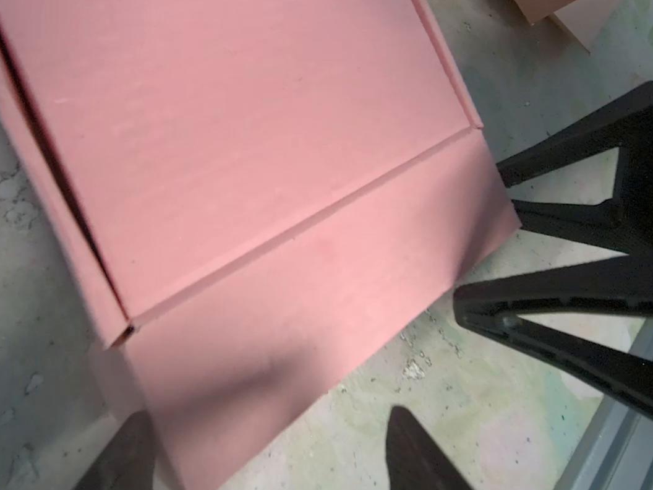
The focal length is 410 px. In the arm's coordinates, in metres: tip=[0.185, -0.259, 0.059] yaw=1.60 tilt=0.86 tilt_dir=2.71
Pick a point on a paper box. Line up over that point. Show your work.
Paper box: at (210, 55)
Going straight down, the gripper lands at: (243, 419)
Error right in the picture ≈ -0.012 m
Error up in the picture ≈ 0.089 m
Picture right, in the arm's axes = (cos(yaw), sin(yaw)) = (cos(1.60), sin(1.60)) = (-0.029, 1.000)
Picture up, in the arm's axes = (-sin(yaw), cos(yaw)) = (-1.000, -0.029)
Move = error right × picture right + error up × picture up = -0.012 × (-0.029, 1.000) + 0.089 × (-1.000, -0.029) = (-0.089, -0.015) m
Goal = tip + move = (0.185, -0.259) + (-0.089, -0.015) = (0.096, -0.274) m
Length of the move = √((-0.089)² + (-0.015)²) = 0.090 m
Lined up before moving (within 0.02 m)? 0.090 ≥ 0.02, so no
